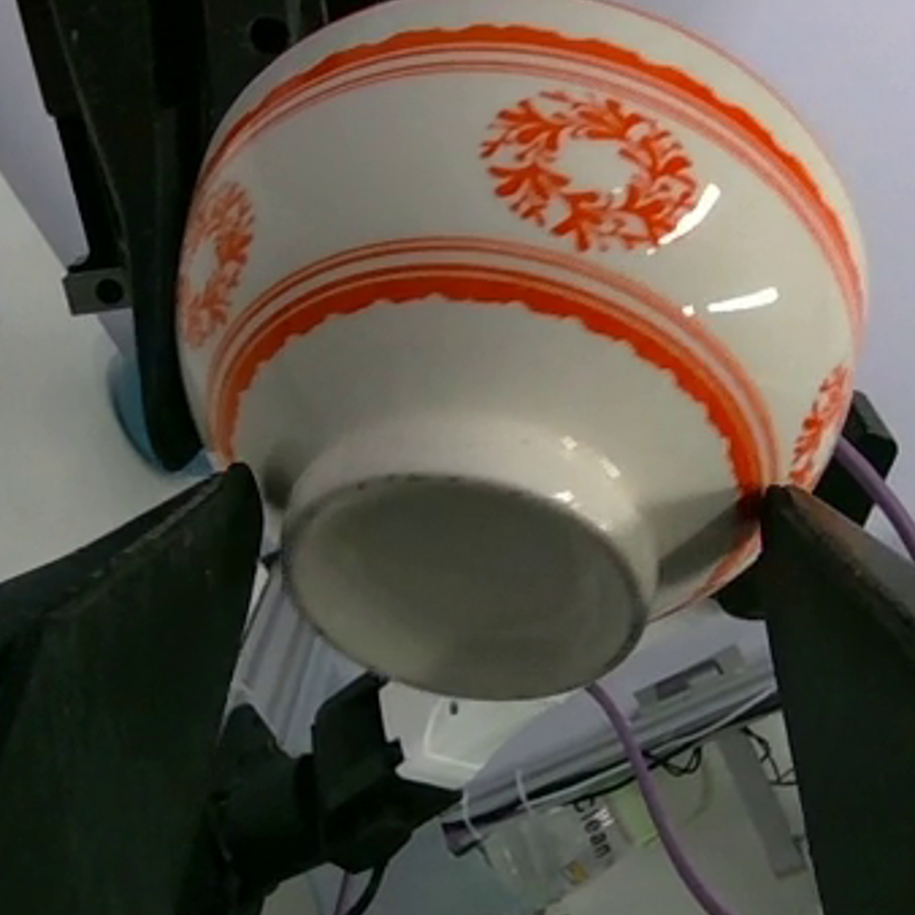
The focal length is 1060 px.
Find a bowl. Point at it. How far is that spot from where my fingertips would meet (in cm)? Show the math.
Where the fingertips would meet: at (506, 501), depth ≈ 14.9 cm
Bowl: at (526, 261), depth ≈ 12.5 cm
Forward = object depth - fingertip depth = 12.5 - 14.9 = -2.4 cm
Right of the fingertips ≈ 0.3 cm
Down from the fingertips ≈ -3.1 cm
Straight-line distance = sqrt(forward^2 + right^2 + down^2) = sqrt((-2.4)^2 + 0.3^2 + (-3.1)^2) = 3.9 cm
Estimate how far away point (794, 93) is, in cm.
79.9
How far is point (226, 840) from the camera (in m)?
0.602
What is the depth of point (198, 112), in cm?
19.6
